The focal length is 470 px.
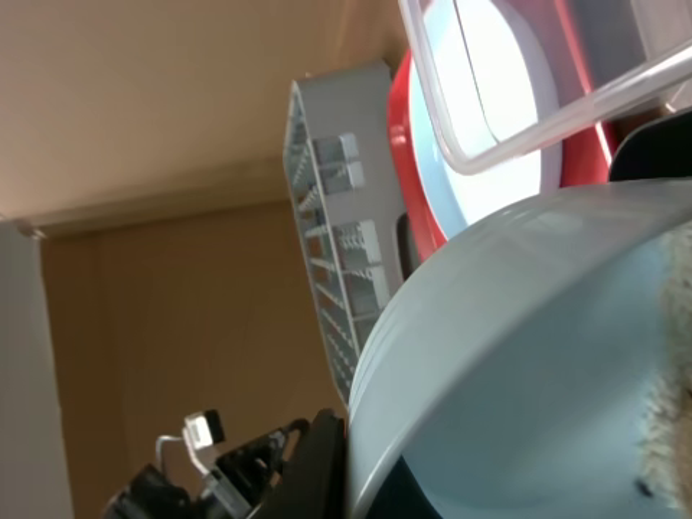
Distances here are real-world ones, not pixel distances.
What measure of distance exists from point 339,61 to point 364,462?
700 mm

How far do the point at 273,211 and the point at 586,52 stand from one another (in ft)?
3.120

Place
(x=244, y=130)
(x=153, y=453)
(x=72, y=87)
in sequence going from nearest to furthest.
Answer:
(x=72, y=87), (x=244, y=130), (x=153, y=453)

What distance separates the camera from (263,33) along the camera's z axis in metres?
0.609

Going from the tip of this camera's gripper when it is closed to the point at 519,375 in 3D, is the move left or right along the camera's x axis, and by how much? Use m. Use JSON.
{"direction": "right", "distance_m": 0.046}

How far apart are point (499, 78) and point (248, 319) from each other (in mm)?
887

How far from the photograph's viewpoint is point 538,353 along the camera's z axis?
12.3cm

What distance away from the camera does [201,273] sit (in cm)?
109.0

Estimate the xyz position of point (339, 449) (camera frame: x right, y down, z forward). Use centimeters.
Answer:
(-0.1, 3.1, 7.7)

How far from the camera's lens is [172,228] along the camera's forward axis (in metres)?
1.103

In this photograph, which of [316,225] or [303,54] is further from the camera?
[316,225]

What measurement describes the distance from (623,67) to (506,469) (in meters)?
0.166

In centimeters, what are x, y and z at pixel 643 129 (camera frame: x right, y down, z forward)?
(9.7, -4.3, 15.1)

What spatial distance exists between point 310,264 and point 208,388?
38.8 cm

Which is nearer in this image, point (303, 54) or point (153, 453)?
point (303, 54)

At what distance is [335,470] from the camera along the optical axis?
0.223ft

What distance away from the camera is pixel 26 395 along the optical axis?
2.258 m

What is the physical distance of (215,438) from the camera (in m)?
0.550

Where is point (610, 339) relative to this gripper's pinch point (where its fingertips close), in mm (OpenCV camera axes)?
(71, -13, 29)

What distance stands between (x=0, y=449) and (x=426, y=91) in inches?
111.23

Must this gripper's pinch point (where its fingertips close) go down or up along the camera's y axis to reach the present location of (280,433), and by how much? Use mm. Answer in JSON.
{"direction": "down", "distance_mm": 153}

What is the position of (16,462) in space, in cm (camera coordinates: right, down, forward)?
(-157.0, 96.7, 221.4)

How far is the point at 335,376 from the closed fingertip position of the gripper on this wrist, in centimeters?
91.6

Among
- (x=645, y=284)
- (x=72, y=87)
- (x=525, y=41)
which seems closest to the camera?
(x=645, y=284)

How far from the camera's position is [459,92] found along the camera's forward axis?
5.85 inches

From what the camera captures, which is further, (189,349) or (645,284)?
(189,349)

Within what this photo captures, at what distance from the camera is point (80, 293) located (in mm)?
1075
